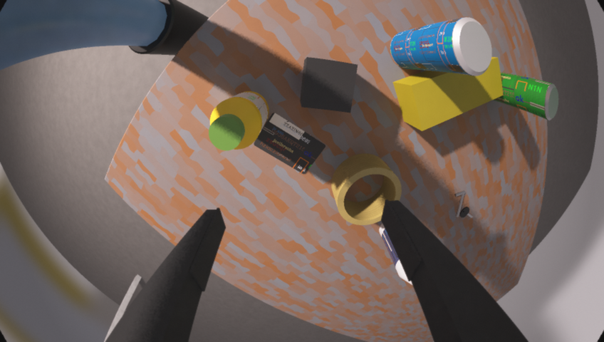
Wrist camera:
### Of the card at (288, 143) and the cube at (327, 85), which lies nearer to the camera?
Pretty sure it's the cube.

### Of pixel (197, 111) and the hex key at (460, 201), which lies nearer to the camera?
Pretty sure it's pixel (197, 111).

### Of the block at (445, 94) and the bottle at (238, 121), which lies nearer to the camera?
Pretty sure it's the bottle.

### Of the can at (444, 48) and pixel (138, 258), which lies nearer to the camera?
Pretty sure it's the can at (444, 48).

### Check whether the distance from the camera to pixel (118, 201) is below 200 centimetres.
Yes.

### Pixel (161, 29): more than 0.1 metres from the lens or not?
Yes.

